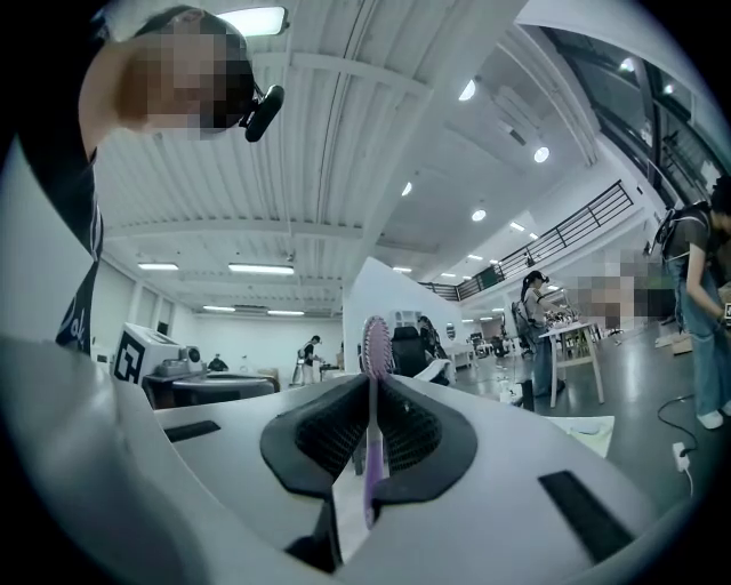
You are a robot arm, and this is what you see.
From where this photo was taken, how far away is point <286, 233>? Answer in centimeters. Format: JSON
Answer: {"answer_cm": 211.2}
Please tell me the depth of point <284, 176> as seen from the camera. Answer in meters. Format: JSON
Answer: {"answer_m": 1.518}
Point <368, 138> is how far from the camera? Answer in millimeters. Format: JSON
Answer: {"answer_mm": 1272}
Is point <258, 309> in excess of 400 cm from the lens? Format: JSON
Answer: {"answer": true}
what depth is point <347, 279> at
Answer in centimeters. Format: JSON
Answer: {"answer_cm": 357.1}
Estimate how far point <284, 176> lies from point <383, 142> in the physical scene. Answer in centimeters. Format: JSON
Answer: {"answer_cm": 106.4}
